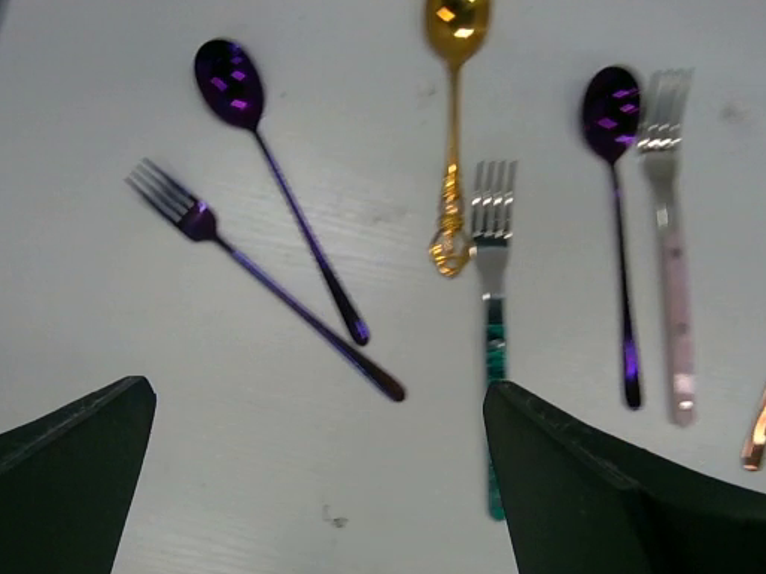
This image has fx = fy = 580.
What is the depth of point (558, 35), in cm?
37.6
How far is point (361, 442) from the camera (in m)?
0.352
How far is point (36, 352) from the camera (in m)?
0.360
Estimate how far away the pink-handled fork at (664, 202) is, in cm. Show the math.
Physical size ≈ 20.2 cm
Edges: (663, 72), (667, 388)
Size in pixels = √((667 − 663)² + (388 − 72)²) = 316 px
Depth = focal length × physical size ÷ size in pixels = 580 × 20.2 ÷ 316 = 37.1 cm
